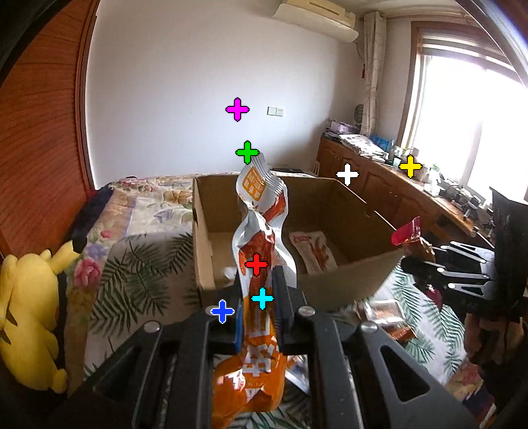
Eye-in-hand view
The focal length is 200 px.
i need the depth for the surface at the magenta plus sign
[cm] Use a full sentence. The surface at the magenta plus sign lies at roughly 173 centimetres from the camera.
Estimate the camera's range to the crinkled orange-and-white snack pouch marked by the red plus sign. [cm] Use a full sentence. The z-distance from the camera to the crinkled orange-and-white snack pouch marked by the red plus sign is 12 centimetres.
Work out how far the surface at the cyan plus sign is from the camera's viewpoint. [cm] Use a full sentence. Looking through the camera, the surface at the cyan plus sign is about 11 centimetres away.
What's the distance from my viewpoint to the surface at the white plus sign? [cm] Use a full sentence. The scene depth at the surface at the white plus sign is 179 centimetres.
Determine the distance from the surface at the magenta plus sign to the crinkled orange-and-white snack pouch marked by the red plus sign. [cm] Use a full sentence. Going straight from the surface at the magenta plus sign to the crinkled orange-and-white snack pouch marked by the red plus sign covers 196 centimetres.
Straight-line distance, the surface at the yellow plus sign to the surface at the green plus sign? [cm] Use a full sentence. The surface at the yellow plus sign and the surface at the green plus sign sit about 158 centimetres from each other.
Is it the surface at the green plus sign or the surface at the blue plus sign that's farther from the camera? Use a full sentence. Between the surface at the blue plus sign and the surface at the green plus sign, the one that lies farther from the camera is the surface at the green plus sign.
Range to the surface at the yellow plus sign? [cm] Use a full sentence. Seen from the camera, the surface at the yellow plus sign lies at a depth of 133 centimetres.
